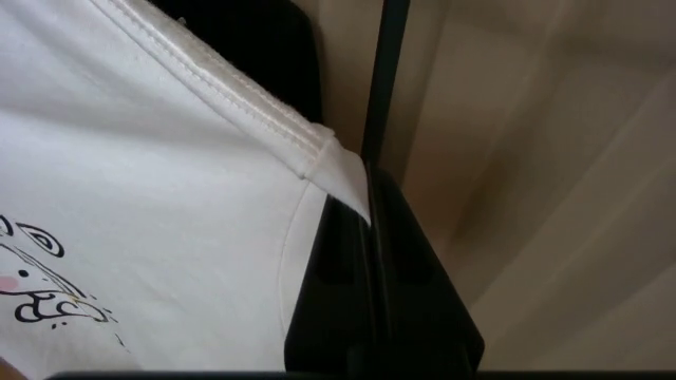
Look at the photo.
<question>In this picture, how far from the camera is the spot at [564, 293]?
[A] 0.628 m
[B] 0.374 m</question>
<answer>A</answer>
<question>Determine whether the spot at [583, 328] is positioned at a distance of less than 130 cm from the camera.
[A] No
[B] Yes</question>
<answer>B</answer>
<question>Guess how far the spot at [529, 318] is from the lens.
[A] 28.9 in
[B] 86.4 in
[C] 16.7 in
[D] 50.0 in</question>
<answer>A</answer>
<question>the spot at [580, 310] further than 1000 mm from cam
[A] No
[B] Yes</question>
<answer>A</answer>
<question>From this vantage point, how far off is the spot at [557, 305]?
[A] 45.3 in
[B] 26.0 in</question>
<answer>B</answer>
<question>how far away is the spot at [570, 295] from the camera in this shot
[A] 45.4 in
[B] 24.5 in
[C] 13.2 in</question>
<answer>B</answer>
